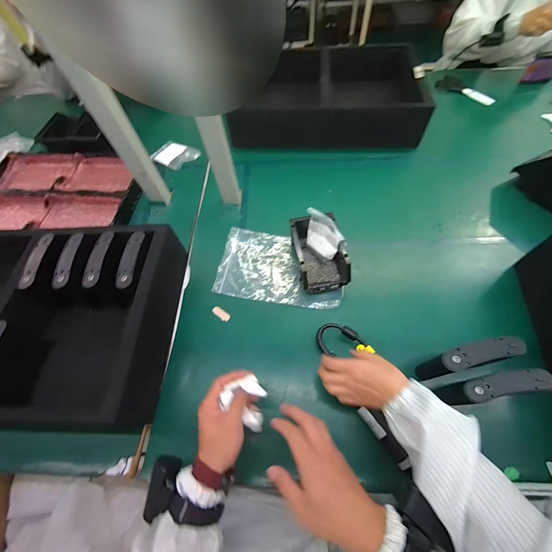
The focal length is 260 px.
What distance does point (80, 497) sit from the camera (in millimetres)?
720

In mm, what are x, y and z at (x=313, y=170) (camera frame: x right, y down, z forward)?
(113, -315, 786)

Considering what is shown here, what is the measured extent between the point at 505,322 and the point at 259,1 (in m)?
0.885

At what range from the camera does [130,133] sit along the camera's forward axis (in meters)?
0.573

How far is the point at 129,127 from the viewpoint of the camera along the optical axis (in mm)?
565

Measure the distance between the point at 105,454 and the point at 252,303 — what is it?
0.365m

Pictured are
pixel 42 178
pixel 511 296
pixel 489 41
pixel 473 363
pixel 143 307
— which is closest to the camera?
pixel 473 363

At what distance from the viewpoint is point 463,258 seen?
2.093ft

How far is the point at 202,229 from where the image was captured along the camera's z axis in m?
0.674

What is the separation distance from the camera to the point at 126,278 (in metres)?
0.484

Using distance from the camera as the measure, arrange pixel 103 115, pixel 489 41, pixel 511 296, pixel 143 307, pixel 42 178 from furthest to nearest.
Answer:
pixel 489 41 > pixel 42 178 > pixel 511 296 > pixel 103 115 > pixel 143 307

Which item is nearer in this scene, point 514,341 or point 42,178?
point 514,341

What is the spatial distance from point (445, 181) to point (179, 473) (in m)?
0.866

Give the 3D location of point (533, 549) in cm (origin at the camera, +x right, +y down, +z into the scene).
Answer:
(21.9, 23.3, 22.5)

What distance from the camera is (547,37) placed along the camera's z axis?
99.0 cm

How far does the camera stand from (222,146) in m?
0.573

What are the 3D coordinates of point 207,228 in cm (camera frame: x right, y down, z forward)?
(-17.4, -12.2, 67.5)

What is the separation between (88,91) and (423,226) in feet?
2.516

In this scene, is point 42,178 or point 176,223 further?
point 42,178

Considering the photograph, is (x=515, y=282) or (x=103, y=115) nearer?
(x=103, y=115)

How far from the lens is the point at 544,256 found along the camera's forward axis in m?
0.520

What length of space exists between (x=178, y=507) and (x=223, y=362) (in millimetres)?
230

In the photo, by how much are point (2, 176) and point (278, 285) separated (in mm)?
975
